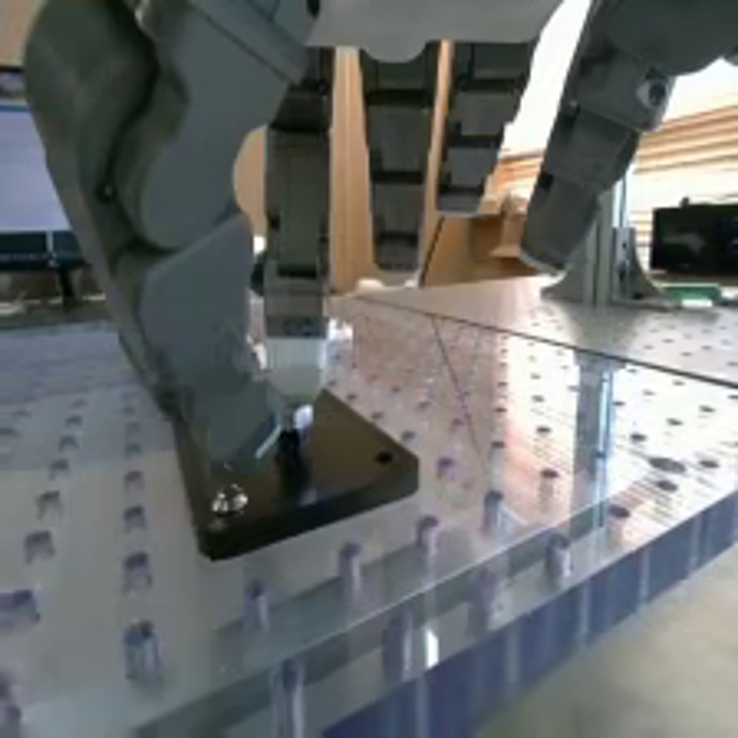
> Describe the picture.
A grey robotic hand reaches down to a small part on a black plate, which sits on a clear board full of holes.
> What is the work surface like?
It is a clear, shiny board with a grid of holes in it.
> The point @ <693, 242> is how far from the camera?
about 235.3 centimetres
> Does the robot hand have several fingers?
Yes, it has several.
